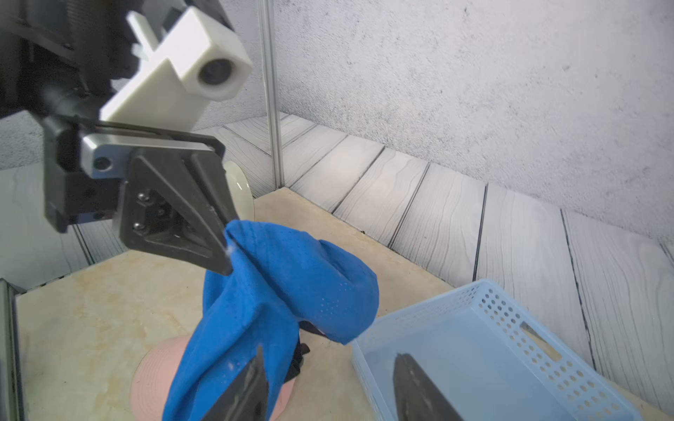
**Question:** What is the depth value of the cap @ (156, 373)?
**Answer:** 38.6 cm

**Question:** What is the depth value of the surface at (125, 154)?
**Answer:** 12.9 cm

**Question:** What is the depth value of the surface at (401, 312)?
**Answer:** 41.0 cm

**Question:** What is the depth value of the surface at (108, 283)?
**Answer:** 51.3 cm

